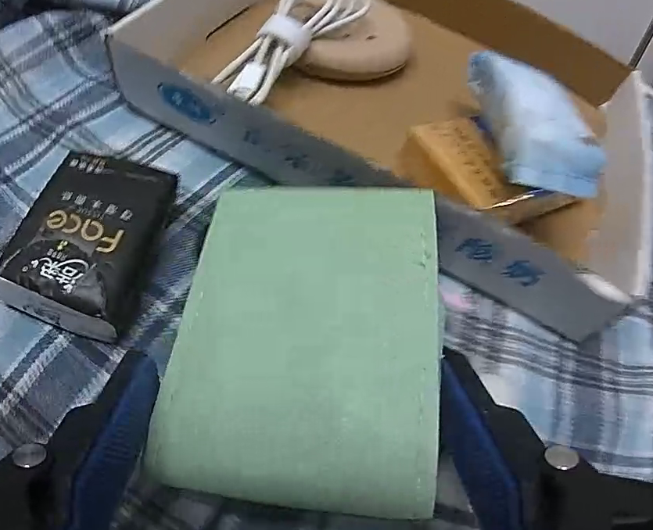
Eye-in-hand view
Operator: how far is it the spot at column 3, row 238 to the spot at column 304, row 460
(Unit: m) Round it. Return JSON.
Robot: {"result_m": 0.15}
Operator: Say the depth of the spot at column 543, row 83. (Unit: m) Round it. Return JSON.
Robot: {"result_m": 0.19}
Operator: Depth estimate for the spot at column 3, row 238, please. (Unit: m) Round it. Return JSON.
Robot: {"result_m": 0.16}
